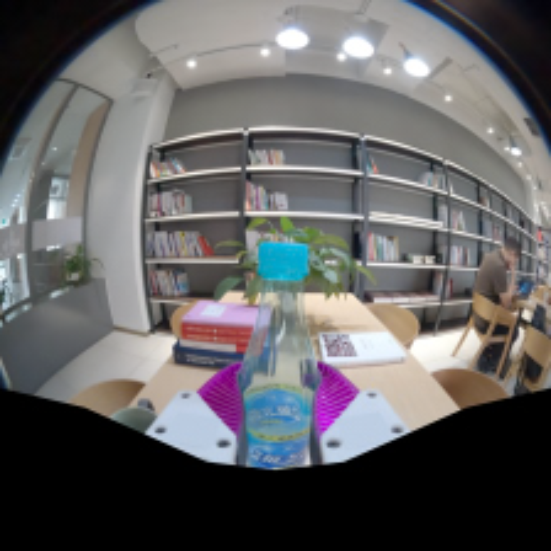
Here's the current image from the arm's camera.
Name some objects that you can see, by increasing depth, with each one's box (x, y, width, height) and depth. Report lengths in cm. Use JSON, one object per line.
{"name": "dark blue book", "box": [172, 342, 72, 25], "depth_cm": 46.8}
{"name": "white book", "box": [320, 332, 86, 35], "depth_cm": 54.0}
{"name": "wooden chair", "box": [367, 303, 54, 46], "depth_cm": 89.0}

